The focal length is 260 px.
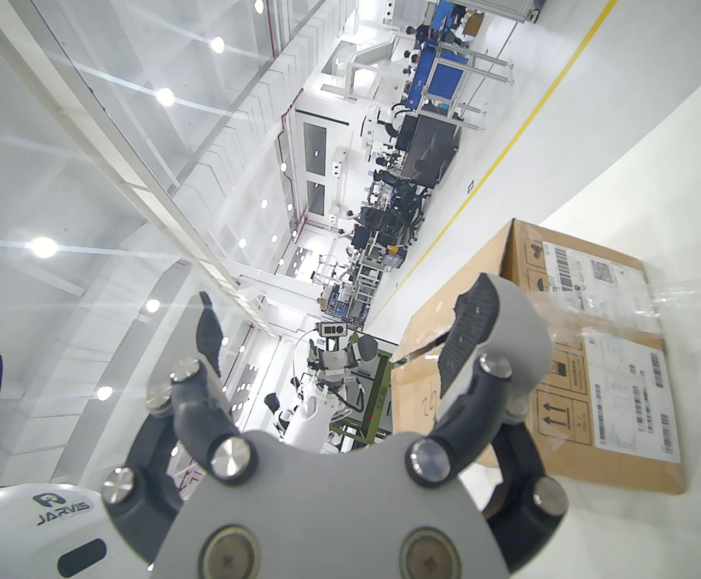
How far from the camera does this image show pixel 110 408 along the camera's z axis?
3865 millimetres

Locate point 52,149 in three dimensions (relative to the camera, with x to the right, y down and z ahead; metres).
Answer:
(-2.892, -1.307, 2.434)

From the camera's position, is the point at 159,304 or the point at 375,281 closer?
the point at 159,304

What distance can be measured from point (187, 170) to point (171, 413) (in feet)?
14.73

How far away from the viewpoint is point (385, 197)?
510.4 cm

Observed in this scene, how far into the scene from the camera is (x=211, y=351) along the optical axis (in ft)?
0.32

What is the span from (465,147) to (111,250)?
4.88m

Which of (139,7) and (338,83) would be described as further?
(338,83)

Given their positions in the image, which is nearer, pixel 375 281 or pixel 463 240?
pixel 463 240

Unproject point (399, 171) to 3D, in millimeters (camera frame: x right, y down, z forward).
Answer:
(1063, -1801, 4402)

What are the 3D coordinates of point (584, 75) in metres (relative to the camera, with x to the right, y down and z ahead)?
(1.431, -1.155, 1.291)

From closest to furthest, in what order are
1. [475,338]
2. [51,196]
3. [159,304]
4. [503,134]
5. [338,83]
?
[475,338]
[503,134]
[51,196]
[159,304]
[338,83]

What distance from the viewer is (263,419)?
233.60 inches

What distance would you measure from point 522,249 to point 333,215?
604.3 centimetres

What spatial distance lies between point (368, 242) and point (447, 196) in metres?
2.06

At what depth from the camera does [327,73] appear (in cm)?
544.5

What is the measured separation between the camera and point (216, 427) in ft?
0.21

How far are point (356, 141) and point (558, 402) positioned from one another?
6121 mm

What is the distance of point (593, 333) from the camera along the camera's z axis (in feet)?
0.68

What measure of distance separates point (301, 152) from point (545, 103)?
16.741ft

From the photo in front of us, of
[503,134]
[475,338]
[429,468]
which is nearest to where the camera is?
[429,468]

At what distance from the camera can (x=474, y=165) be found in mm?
2732

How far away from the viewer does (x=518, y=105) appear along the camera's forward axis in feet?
6.76
